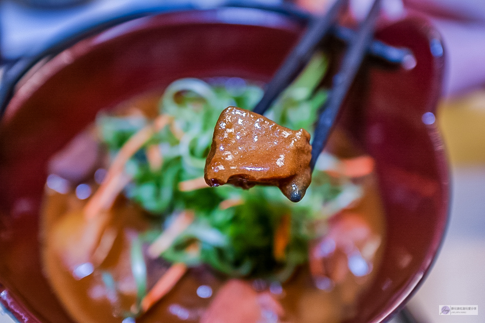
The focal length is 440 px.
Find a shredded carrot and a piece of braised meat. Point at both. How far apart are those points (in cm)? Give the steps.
Shredded carrot: pixel (118, 168), depth ≈ 15.7 cm
Piece of braised meat: pixel (258, 154), depth ≈ 10.4 cm
Difference across the image ≈ 4.8 cm
Depth difference = 15.7 − 10.4 = 5.3 cm
Distance = √(difference across the image² + depth difference²) = √(4.8² + 5.3²) = 7.2 cm
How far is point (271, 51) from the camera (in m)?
0.18
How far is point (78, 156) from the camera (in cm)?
15.9
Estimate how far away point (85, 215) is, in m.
0.15
